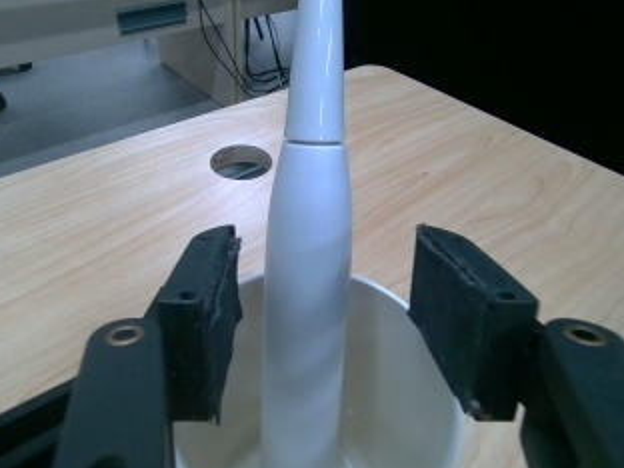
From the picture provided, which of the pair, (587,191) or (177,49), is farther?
(177,49)

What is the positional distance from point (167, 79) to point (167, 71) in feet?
0.258

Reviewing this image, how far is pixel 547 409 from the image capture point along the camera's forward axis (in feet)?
0.225

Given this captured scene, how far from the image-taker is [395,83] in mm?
465

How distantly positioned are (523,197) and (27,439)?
1.143 feet

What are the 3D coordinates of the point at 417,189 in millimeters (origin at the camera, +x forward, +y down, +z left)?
(334, -34, -78)

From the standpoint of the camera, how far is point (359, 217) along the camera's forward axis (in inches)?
11.93

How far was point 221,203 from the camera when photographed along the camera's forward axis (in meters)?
0.301

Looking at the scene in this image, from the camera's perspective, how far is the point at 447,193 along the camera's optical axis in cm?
33.3

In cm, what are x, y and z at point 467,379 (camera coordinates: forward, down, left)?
(7.8, 2.6, -2.7)

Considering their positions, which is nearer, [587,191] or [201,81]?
[587,191]

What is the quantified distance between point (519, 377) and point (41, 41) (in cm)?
135.7

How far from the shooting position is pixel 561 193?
0.345 m

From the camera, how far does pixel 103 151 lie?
339 millimetres

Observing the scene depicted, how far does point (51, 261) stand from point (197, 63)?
1627mm

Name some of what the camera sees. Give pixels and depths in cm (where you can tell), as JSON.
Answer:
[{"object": "white electric toothbrush", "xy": [309, 275], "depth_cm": 9.5}, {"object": "white cup", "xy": [397, 395]}]

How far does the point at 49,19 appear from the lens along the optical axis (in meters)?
1.065

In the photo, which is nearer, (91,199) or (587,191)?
(91,199)
